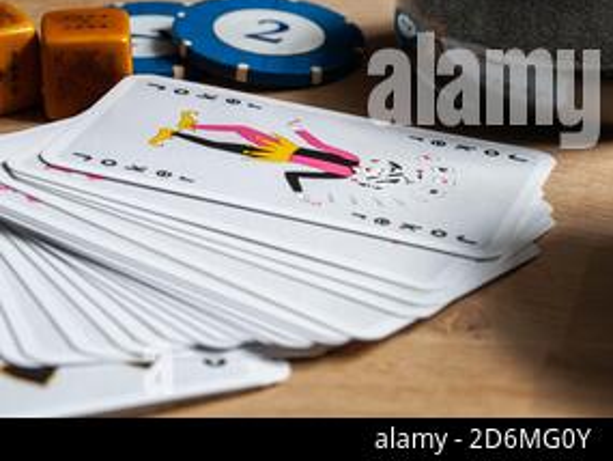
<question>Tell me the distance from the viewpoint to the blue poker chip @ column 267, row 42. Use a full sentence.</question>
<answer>The depth of the blue poker chip @ column 267, row 42 is 0.462 meters.</answer>
